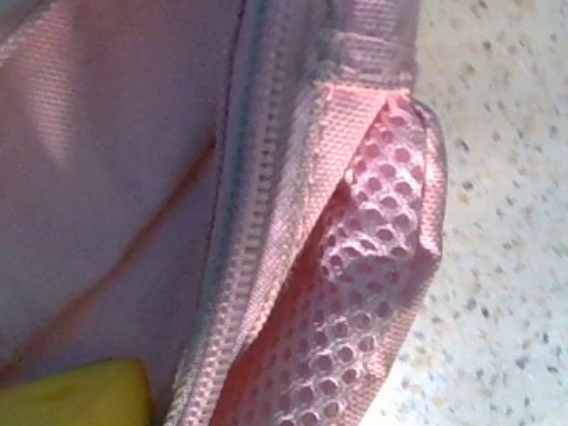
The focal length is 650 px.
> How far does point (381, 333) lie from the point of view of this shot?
About 98 millimetres.
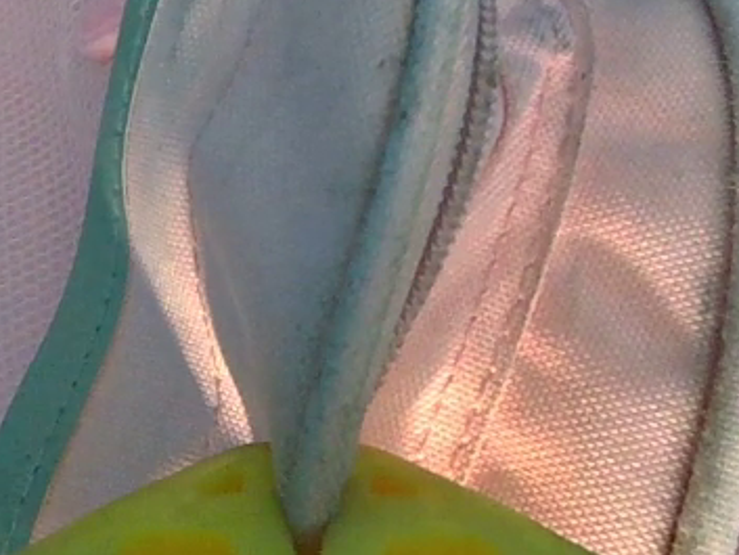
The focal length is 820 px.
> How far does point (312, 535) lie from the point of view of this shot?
About 73 millimetres.
